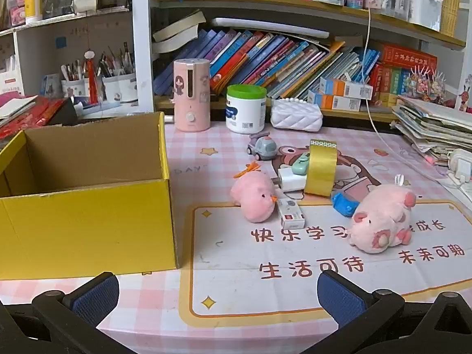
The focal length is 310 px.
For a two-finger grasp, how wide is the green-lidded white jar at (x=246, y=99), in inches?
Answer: Around 3.5 in.
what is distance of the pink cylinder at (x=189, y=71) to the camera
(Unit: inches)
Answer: Around 24.4 in.
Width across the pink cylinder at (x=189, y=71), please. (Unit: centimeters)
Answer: Around 8.2 cm.
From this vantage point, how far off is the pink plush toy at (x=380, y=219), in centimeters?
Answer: Around 34.3 cm.
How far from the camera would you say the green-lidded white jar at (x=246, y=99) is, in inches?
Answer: Around 25.6 in.
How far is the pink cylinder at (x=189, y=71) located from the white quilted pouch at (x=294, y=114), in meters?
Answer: Around 0.265 m.
